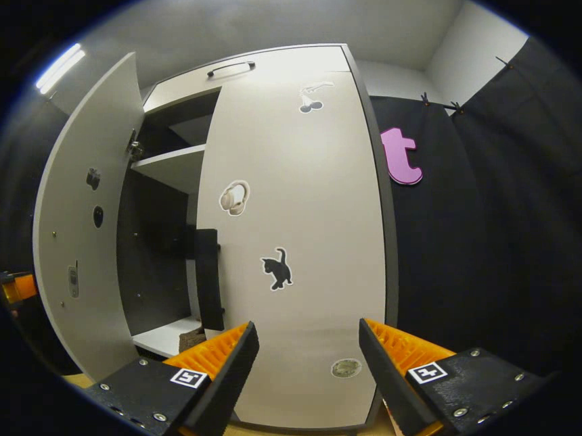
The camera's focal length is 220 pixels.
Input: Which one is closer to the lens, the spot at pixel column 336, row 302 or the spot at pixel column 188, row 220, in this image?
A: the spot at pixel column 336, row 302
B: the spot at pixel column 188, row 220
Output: A: the spot at pixel column 336, row 302
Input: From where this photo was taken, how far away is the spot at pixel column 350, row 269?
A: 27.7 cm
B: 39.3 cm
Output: A: 27.7 cm
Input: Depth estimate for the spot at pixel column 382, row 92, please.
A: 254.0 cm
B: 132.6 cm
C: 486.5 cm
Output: B: 132.6 cm
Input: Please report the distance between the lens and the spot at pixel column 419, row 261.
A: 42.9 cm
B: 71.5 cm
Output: B: 71.5 cm
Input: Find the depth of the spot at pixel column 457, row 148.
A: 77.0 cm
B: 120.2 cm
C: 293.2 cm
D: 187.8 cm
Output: A: 77.0 cm
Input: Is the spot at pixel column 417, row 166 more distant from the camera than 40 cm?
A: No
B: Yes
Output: B: Yes
